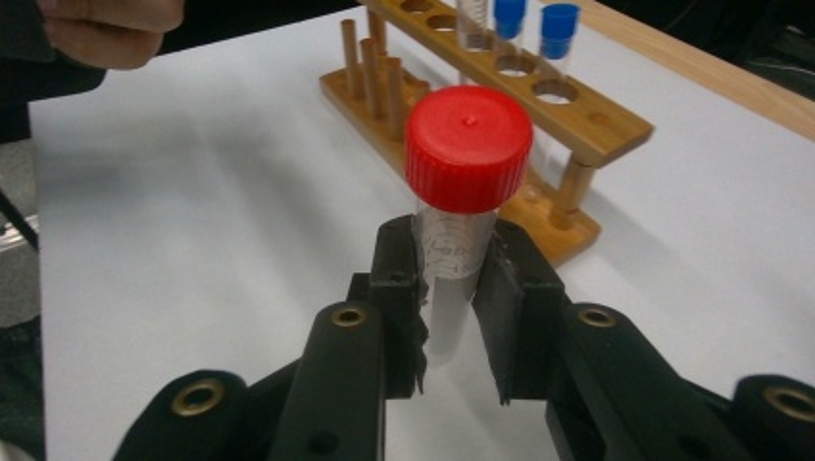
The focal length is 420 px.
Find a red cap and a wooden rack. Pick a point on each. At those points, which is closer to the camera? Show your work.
Red cap: pixel (468, 137), depth ≈ 5.9 cm
Wooden rack: pixel (371, 89), depth ≈ 28.9 cm
Depths: 5.9 < 28.9
Closer to the camera: red cap
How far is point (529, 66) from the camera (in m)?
0.223
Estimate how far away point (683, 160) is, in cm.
29.7
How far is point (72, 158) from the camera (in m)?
0.312
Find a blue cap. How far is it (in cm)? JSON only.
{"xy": [508, 24], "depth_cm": 20.0}
